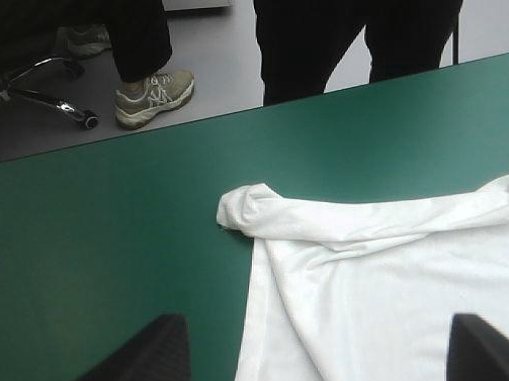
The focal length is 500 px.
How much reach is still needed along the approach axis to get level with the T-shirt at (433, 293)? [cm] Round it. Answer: 34 centimeters
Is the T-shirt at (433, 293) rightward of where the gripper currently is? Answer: yes
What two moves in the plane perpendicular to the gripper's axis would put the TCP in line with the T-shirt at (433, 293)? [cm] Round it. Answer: right 12 centimeters, then down 18 centimeters
